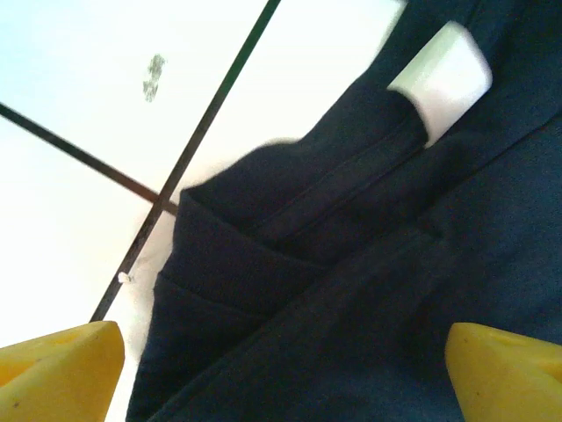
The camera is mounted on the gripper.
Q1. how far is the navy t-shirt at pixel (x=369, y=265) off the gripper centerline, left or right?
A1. Right by 2.7 cm

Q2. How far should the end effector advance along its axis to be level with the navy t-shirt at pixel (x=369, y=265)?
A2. 2.2 cm

